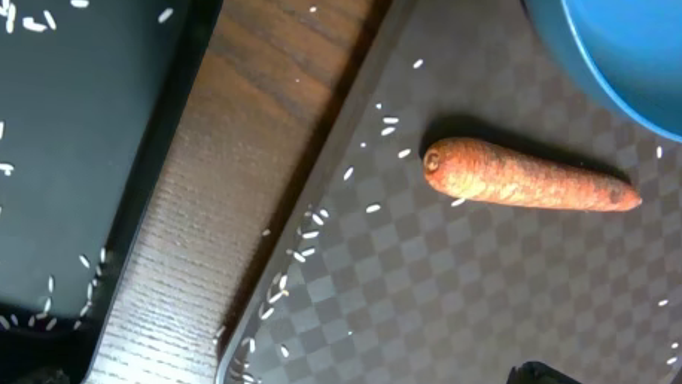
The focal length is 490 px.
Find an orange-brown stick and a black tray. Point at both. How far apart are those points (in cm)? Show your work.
Orange-brown stick: pixel (533, 179), depth ≈ 21.4 cm
Black tray: pixel (128, 128), depth ≈ 19.5 cm
Difference across the image ≈ 17.4 cm
Depth difference = 21.4 - 19.5 = 1.9 cm
Distance = √(difference across the image² + depth difference²) = √(17.4² + 1.9²) = 17.5 cm
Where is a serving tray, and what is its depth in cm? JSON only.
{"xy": [478, 322], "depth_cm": 25.9}
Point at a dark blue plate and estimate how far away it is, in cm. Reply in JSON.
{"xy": [655, 26], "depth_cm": 22.9}
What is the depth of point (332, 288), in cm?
23.4
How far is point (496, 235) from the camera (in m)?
0.247
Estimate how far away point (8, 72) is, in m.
0.180
